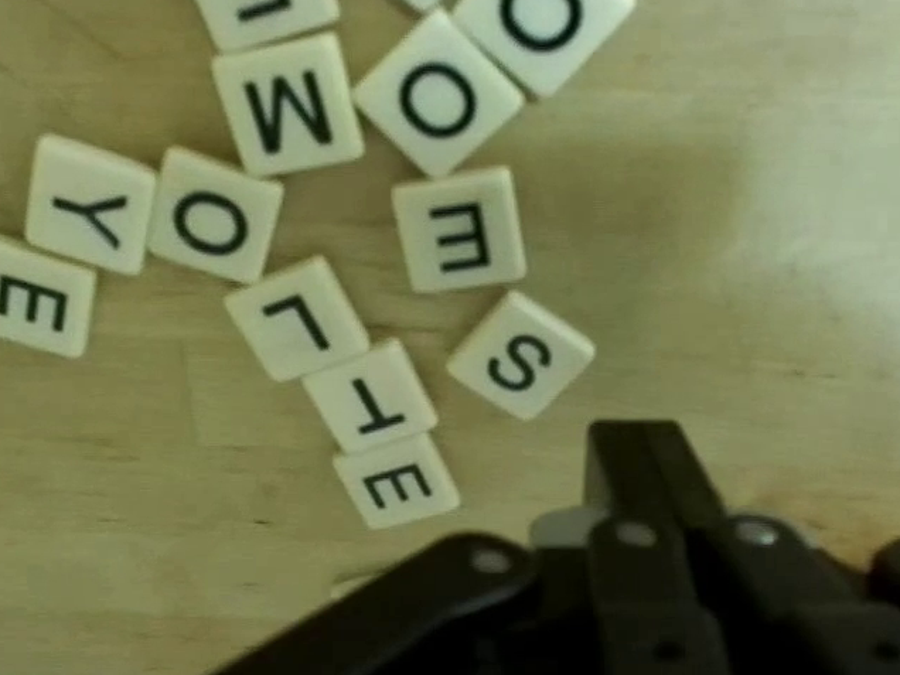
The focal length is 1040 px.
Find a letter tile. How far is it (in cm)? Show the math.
Position in the image: (215, 215)
Opposite edges: (156, 198), (272, 235)
Span in pixels = √((272 − 156)² + (235 − 198)²) = 122 px
Physical span ≈ 1.9 cm
Distance from the camera = focal length × physical span ÷ span in pixels = 1040 × 1.9 ÷ 122 = 16.2 cm
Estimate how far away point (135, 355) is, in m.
0.18
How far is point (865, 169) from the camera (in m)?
0.16
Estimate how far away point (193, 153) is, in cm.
16.1
